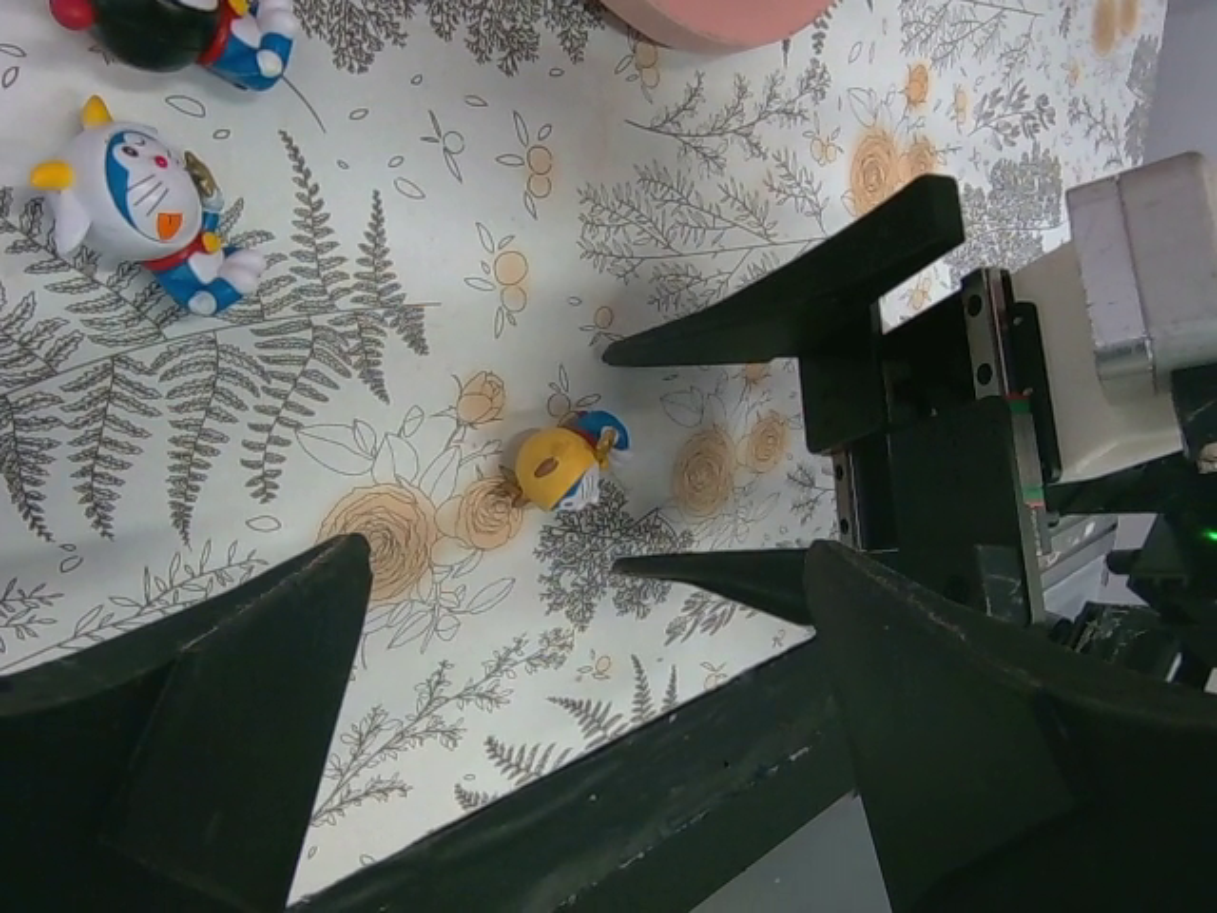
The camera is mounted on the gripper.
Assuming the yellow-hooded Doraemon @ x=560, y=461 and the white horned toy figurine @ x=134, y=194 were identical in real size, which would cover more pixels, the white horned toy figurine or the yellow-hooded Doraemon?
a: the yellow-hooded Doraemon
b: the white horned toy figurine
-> b
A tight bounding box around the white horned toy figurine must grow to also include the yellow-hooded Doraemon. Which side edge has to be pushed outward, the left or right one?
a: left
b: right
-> b
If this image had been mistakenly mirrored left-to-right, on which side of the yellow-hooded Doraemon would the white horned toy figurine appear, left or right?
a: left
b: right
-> b
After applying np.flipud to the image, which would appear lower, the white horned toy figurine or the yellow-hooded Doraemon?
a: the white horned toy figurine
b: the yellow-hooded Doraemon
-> a
